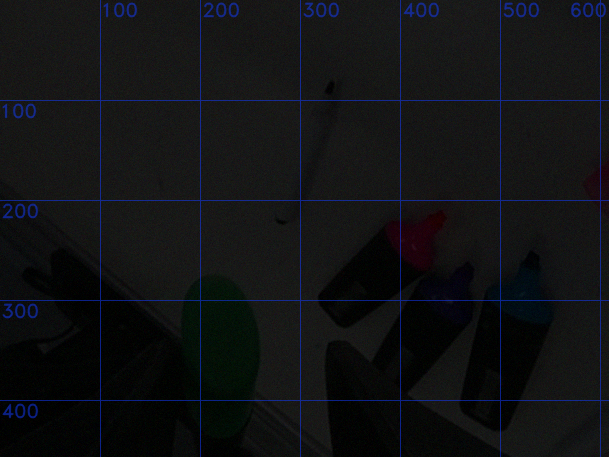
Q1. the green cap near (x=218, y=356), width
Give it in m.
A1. 0.016 metres

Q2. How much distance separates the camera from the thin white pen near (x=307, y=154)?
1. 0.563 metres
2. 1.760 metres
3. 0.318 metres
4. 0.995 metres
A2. 3. 0.318 metres

